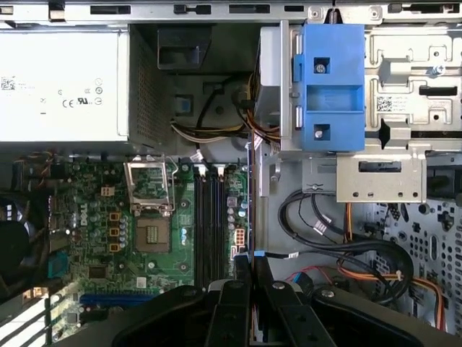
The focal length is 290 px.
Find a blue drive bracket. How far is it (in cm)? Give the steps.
Location: (329, 66)
Edge pixels: (329, 24), (329, 150)
Size in pixels = 150 − 24 = 126 px
Physical size ≈ 8.1 cm
Depth = focal length × physical size / size in pixels = 290 × 8.1 / 126 = 18.6 cm
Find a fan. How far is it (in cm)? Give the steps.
Location: (24, 246)
Edge pixels: (24, 194), (24, 290)
Size in pixels = 290 − 194 = 96 px
Physical size ≈ 9.0 cm
Depth = focal length × physical size / size in pixels = 290 × 9.0 / 96 = 27.2 cm
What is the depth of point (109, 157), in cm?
34.7
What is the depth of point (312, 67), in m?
0.183
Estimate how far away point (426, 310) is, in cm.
24.9
